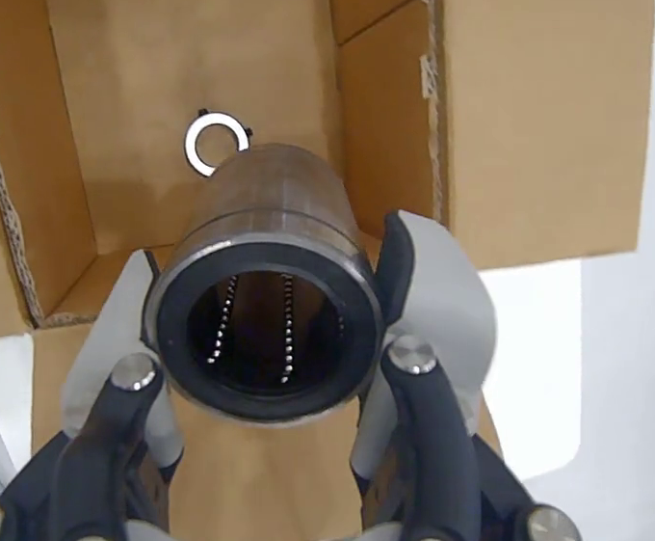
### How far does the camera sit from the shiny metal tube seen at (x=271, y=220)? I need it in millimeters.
96 mm

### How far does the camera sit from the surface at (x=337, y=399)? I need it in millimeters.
104 mm

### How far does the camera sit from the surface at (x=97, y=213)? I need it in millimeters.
356 mm

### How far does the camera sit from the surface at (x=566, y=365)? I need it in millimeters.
537 mm

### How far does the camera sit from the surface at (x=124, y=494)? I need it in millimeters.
70 mm

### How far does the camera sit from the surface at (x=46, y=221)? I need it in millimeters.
253 mm

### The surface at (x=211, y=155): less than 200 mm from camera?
Nope

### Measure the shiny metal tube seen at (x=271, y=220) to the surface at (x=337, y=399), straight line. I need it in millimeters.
42 mm

